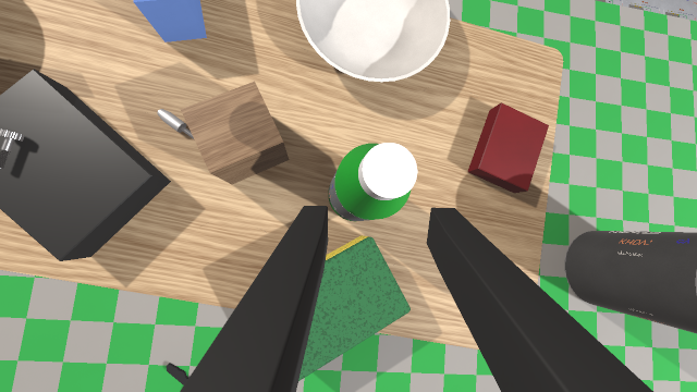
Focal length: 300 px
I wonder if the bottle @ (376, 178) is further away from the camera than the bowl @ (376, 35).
nope
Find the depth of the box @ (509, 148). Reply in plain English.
From the viewpoint of this photo, the box @ (509, 148) is 28.0 centimeters away.
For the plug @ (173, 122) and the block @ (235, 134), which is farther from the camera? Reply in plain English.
Comparing the block @ (235, 134) and the plug @ (173, 122), the more distant object is the plug.
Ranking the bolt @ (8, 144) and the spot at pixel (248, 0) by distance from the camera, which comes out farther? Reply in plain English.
From the camera's viewpoint, the farther of the bolt @ (8, 144) and the spot at pixel (248, 0) is the spot at pixel (248, 0).
